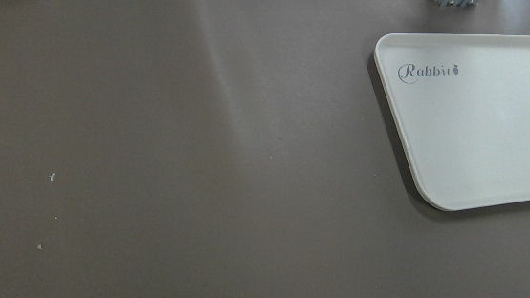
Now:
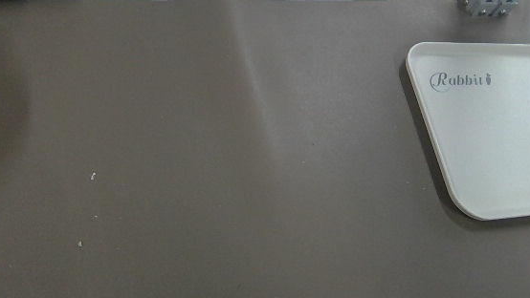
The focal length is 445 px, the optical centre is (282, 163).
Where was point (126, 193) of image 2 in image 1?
[88, 193]
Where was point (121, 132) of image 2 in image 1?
[82, 130]
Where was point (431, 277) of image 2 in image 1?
[398, 269]
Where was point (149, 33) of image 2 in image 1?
[111, 27]
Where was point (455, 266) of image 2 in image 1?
[422, 257]
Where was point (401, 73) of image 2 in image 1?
[369, 65]
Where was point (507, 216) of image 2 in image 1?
[473, 206]
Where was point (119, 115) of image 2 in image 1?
[79, 112]
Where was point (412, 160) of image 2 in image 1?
[380, 153]
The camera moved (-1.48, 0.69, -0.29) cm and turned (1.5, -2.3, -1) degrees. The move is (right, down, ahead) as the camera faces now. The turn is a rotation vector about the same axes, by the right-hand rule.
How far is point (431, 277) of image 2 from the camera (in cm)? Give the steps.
In image 1: (398, 269)
Lens distortion: small
Without the rotation = (398, 269) rotated by (-1.5, 2.3, 1) degrees = (416, 285)
Disparity in x = 416 - 431 = -15 px
Pixels from centre = 416 - 282 = 134 px
Depth = (focal length × move right - pixels from centre × move ahead) / disparity = (445 × (-1.48) - 134 × (-0.29)) / (-15) = (-658.6 - (-38.86)) / (-15) = -619.74 / (-15) = 41.3 cm
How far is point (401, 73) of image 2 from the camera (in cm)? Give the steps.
In image 1: (369, 65)
Lens distortion: small
Without the rotation = (369, 65) rotated by (-1.5, 2.3, 1) degrees = (389, 78)
Disparity in x = 389 - 401 = -12 px
Pixels from centre = 389 - 282 = 107 px
Depth = (focal length × move right - pixels from centre × move ahead) / disparity = (445 × (-1.48) - 107 × (-0.29)) / (-12) = (-658.6 - (-31.03)) / (-12) = -627.57 / (-12) = 52.3 cm
